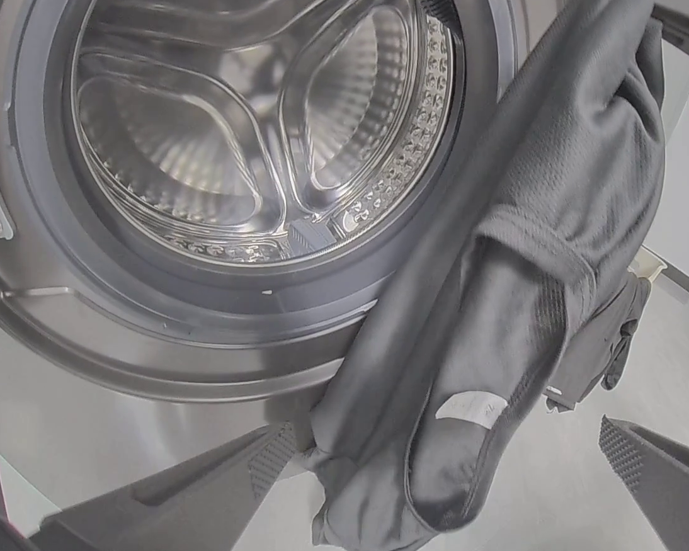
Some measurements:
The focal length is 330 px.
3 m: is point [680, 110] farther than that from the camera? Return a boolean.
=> false
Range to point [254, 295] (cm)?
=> 28.2 cm
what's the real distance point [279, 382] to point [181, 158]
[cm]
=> 33.1 cm
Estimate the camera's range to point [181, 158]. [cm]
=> 43.1 cm
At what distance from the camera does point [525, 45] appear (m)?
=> 0.188 m
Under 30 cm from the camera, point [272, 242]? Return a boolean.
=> false
